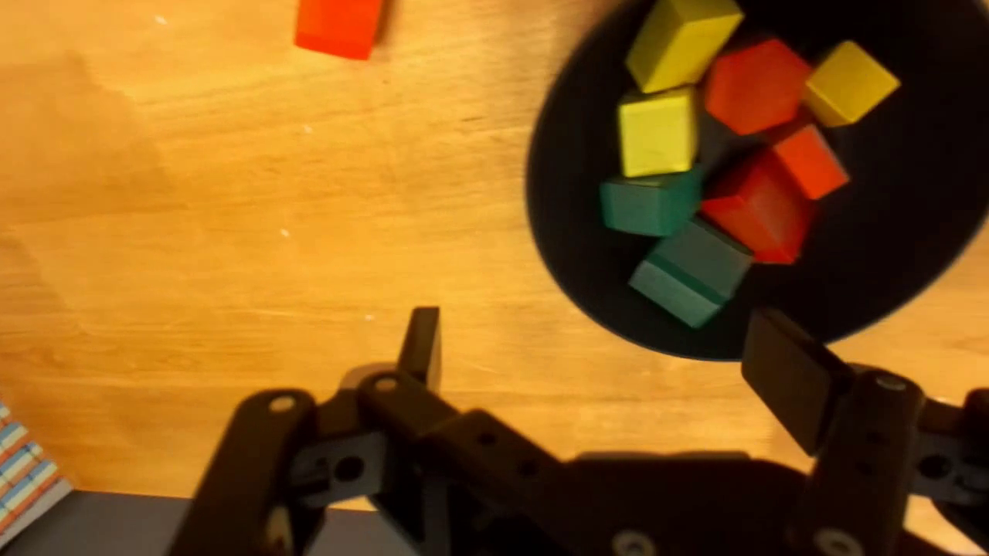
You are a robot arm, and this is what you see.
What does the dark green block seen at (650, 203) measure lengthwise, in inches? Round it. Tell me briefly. The longest visible dimension of the dark green block seen at (650, 203) is 2in.
